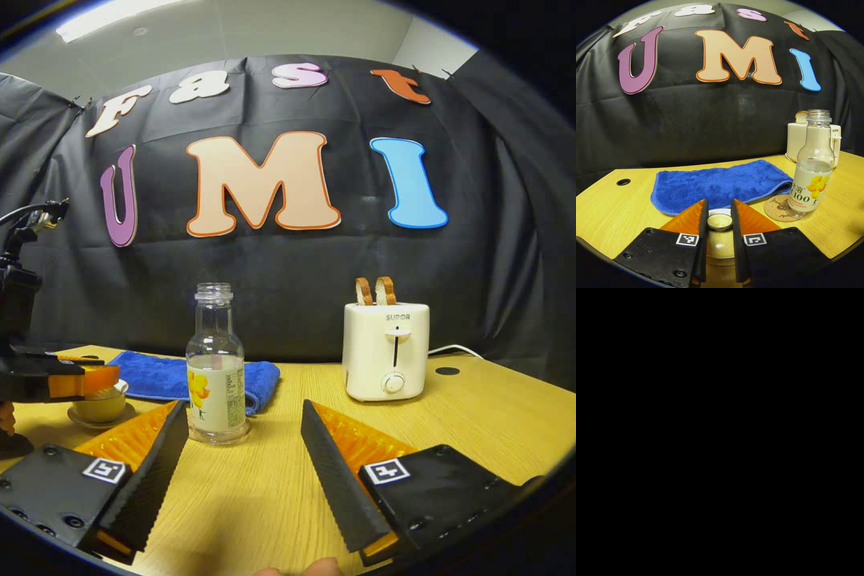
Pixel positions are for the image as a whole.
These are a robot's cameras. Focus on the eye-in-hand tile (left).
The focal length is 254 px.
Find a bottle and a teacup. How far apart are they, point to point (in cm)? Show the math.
Bottle: at (216, 368), depth ~ 24.0 cm
Teacup: at (100, 405), depth ~ 23.6 cm
Gap in the image plane ~ 16.0 cm
Depth gap = 24.0 - 23.6 = 0.4 cm
Total distance = sqrt(gap in the image plane**2 + depth gap**2) = sqrt(16.0**2 + 0.4**2) = 16.0 cm
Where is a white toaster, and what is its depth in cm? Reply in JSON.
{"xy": [386, 352], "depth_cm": 31.6}
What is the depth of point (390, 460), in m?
0.06
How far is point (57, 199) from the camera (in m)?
0.71
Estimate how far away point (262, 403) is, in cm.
34.7
